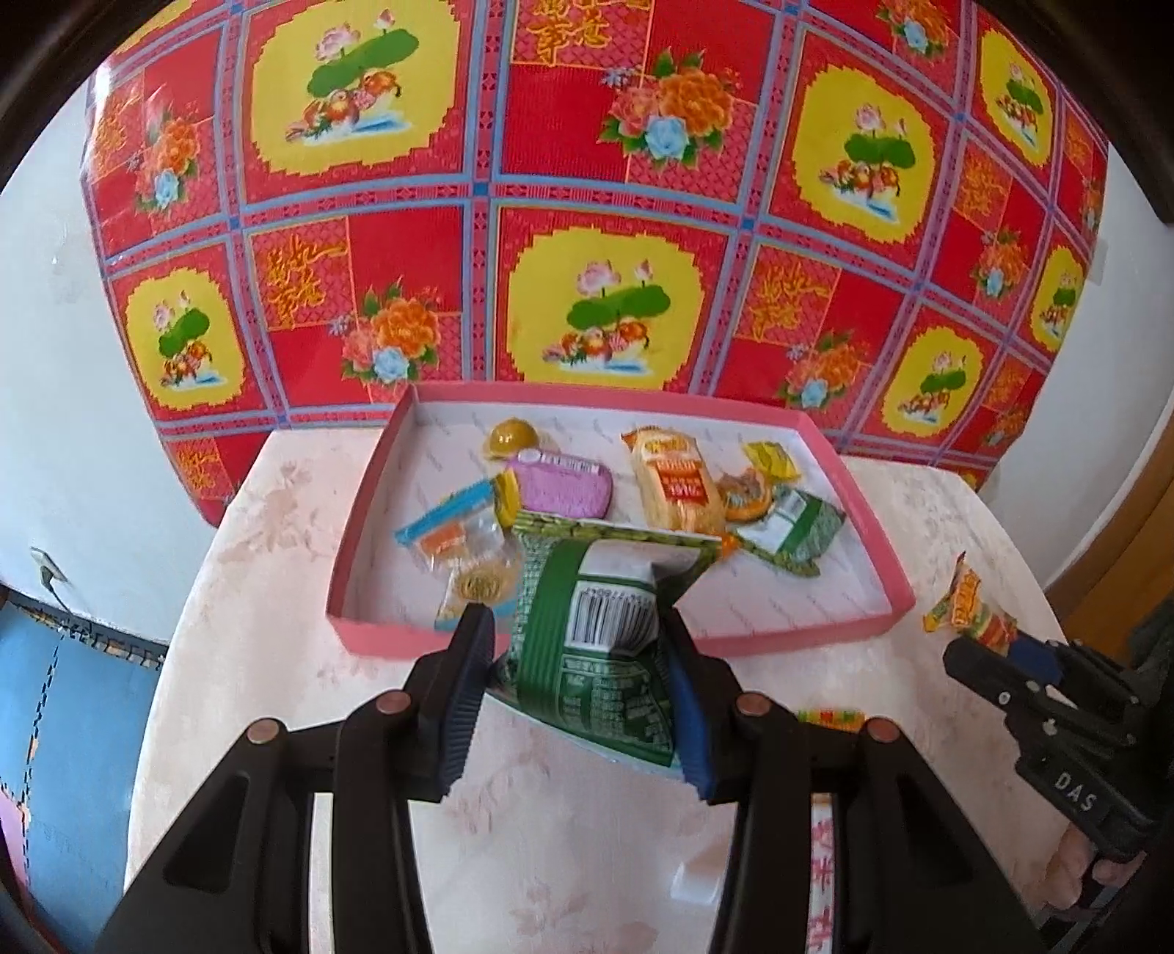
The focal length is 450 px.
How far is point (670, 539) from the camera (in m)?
0.11
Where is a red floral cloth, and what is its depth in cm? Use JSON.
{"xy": [602, 184], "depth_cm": 18.8}
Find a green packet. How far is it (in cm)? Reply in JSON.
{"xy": [797, 525], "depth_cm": 21.3}
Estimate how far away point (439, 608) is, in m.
0.19
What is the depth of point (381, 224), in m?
0.19
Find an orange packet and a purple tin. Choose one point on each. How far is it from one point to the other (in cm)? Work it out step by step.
Orange packet: pixel (672, 485), depth ~ 23.3 cm
Purple tin: pixel (563, 491), depth ~ 22.6 cm
Offset in the image plane ~ 5.7 cm
Depth offset = 23.3 - 22.6 = 0.7 cm
Distance = sqrt(offset in the image plane**2 + depth offset**2) = sqrt(5.7**2 + 0.7**2) = 5.7 cm
